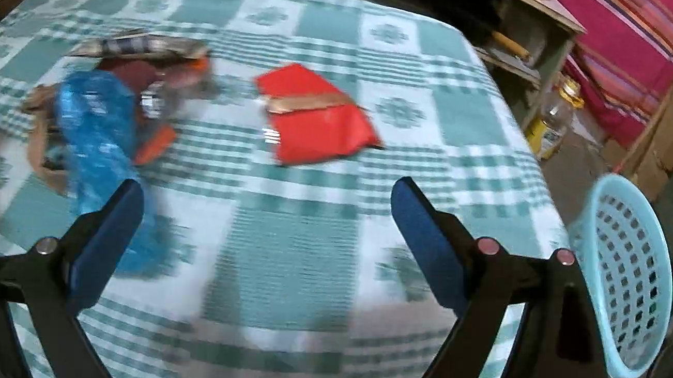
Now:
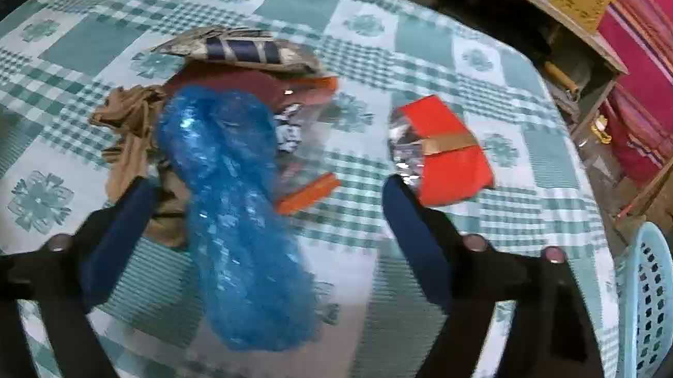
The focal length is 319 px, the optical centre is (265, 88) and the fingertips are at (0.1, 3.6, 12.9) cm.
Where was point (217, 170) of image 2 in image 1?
[82, 128]
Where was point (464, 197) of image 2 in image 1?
[336, 155]
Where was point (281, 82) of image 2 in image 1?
[160, 68]
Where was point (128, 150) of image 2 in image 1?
[42, 127]
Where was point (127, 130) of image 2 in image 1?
[44, 114]
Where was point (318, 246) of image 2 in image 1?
[182, 197]
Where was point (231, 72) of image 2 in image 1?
[122, 64]
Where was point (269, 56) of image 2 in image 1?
[144, 47]
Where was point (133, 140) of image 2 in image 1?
[45, 120]
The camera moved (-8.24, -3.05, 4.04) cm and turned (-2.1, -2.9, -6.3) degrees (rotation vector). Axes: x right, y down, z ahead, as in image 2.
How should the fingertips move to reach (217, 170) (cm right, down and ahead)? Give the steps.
In image 1: (82, 128)
Lens distortion: too large to triangulate
Depth ~ 13.2 cm
Right of the camera ~ -2.1 cm
Down from the camera ~ 3.5 cm
Offset = (right, down, depth) - fingertips = (-2.1, 3.5, 13.2) - (0.1, 3.6, 12.9) = (-2.2, -0.1, 0.3) cm
Between the fingers? maybe
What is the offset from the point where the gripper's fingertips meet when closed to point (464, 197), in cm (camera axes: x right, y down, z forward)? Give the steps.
In image 1: (336, 155)
Lens distortion: too large to triangulate
Depth ~ 18.5 cm
Right of the camera ~ 14.2 cm
Down from the camera ~ 7.8 cm
Offset = (right, down, depth) - fingertips = (14.2, 7.8, 18.5) - (0.1, 3.6, 12.9) = (14.1, 4.2, 5.6) cm
Between the fingers? no
